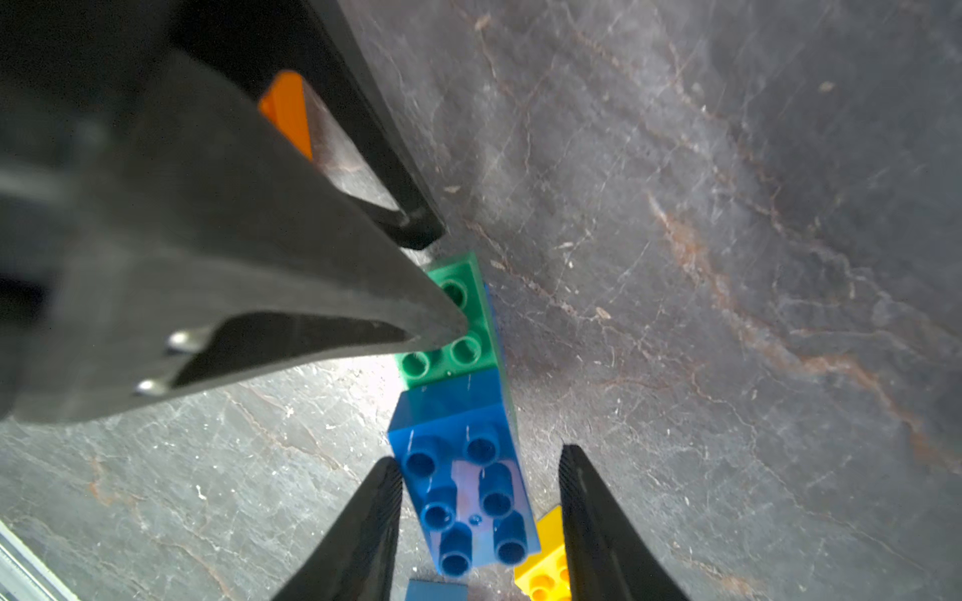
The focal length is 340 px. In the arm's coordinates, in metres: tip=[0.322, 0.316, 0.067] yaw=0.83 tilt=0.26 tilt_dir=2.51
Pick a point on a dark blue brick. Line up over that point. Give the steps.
Dark blue brick: pixel (464, 499)
Going straight down, the gripper lands at: (475, 483)
Gap right in the picture ≈ -0.002 m
Gap up in the picture ≈ -0.002 m
Picture right, in the arm's axes = (cos(yaw), sin(yaw)) = (cos(0.83), sin(0.83)) = (0.675, 0.738)
Picture up, in the arm's axes = (-sin(yaw), cos(yaw)) = (-0.738, 0.675)
Move = gap right × picture right + gap up × picture up = -0.002 × (0.675, 0.738) + (-0.002) × (-0.738, 0.675) = (0.000, -0.003) m
New position = tip + move = (0.322, 0.316) + (0.000, -0.003) = (0.322, 0.313) m
Length of the move = √(0.000² + (-0.003)²) = 0.003 m
Lined up to begin with (within 0.02 m)? 0.003 < 0.02, so yes
